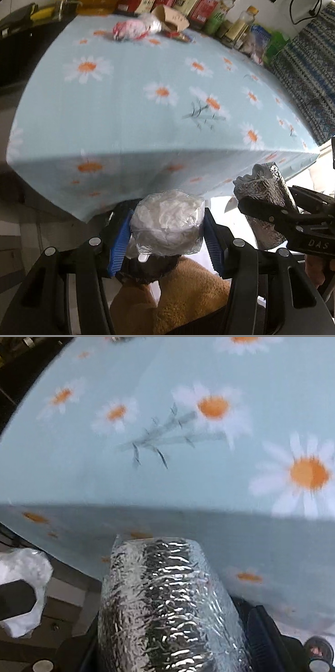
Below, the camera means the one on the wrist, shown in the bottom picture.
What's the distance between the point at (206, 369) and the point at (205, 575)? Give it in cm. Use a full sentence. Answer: Measured point to point, the point at (206, 369) and the point at (205, 575) are 16.2 cm apart.
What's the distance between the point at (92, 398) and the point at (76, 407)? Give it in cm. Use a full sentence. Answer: Measured point to point, the point at (92, 398) and the point at (76, 407) are 1.7 cm apart.
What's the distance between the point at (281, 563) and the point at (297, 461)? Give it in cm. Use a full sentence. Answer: Measured point to point, the point at (281, 563) and the point at (297, 461) are 7.7 cm apart.
